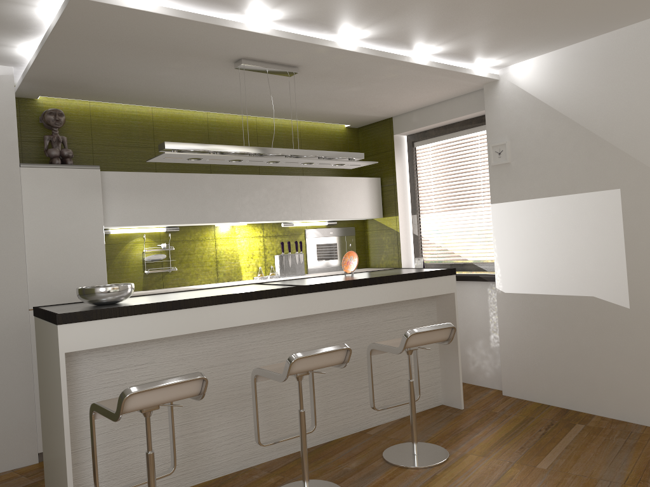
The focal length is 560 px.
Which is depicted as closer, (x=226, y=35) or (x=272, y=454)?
(x=226, y=35)

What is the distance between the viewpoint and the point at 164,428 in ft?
10.7

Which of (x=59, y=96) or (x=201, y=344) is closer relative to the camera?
(x=201, y=344)

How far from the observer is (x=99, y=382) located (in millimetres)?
3073

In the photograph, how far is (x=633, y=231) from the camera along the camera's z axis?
12.7 feet

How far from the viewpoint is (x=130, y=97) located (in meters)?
4.54

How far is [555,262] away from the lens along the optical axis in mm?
4368

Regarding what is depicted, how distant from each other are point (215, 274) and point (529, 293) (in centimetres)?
277

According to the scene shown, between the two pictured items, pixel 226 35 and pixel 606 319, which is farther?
pixel 606 319

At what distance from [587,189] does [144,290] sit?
3.65 meters

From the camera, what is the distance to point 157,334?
3.06m

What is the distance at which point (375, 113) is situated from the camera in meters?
5.67

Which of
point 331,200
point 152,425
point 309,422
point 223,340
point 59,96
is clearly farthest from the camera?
point 331,200

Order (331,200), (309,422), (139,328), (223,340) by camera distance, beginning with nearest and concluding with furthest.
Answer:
(139,328)
(223,340)
(309,422)
(331,200)

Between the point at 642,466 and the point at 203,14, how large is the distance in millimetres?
3623

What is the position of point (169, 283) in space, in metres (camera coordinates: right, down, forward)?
(-1.37, 0.35, 4.99)

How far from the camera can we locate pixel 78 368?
3.01 metres

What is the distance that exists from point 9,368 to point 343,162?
8.90 feet

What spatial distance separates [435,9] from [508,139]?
5.36 ft

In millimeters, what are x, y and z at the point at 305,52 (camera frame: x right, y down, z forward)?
(-128, -1264, 3717)

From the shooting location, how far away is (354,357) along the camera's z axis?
13.6 ft

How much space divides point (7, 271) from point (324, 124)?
343 centimetres

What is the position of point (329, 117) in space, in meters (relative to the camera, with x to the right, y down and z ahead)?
(0.05, -1.28, 5.71)
